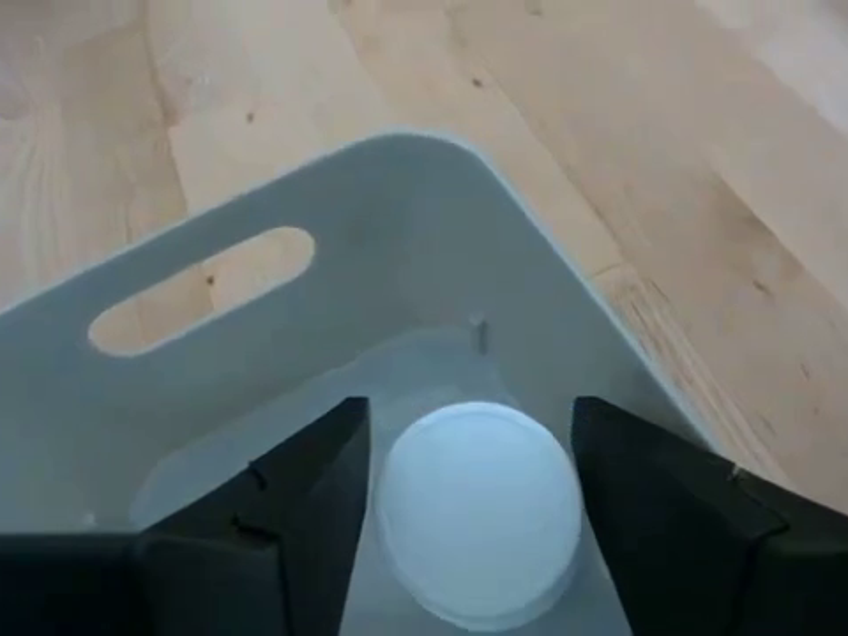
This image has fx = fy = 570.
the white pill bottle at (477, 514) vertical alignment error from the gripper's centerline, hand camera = Down 0.4 cm
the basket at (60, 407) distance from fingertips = 10.3 cm
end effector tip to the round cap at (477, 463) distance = 1.8 cm
